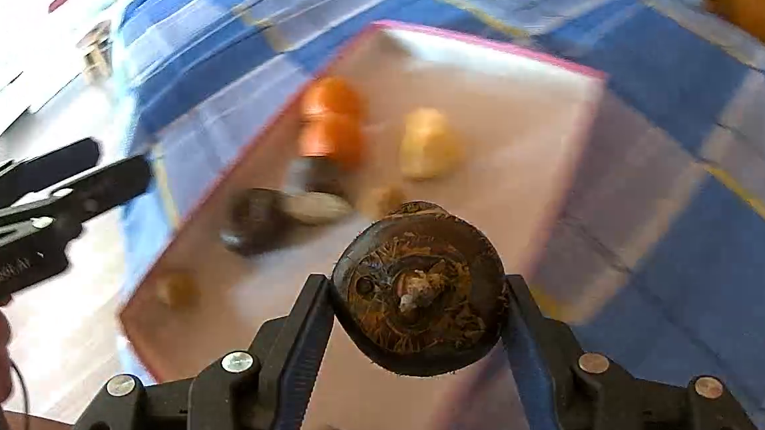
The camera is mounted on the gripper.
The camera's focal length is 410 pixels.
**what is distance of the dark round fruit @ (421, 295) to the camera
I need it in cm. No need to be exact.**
Estimated at 10 cm.

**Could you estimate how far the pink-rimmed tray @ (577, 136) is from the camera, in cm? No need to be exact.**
About 22 cm from the camera.

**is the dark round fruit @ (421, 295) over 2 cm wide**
yes

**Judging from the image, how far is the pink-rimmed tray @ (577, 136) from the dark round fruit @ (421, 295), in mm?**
Best guess: 164 mm.

